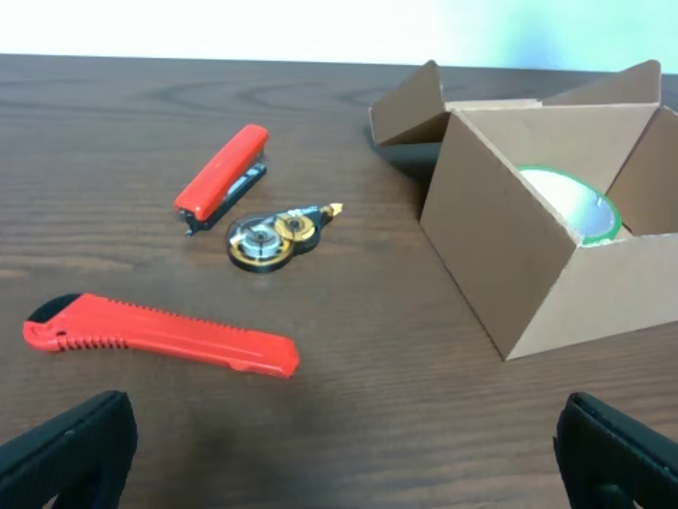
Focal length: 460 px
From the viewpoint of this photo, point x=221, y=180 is 32.6 cm away.
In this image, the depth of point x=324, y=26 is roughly 56.5 cm.
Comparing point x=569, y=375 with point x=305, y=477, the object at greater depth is point x=569, y=375.
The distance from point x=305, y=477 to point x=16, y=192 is 29.9 cm.
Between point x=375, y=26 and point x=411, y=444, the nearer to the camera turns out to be point x=411, y=444.
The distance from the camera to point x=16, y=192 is 34.2 cm.
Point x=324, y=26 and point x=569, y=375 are 48.4 cm apart.
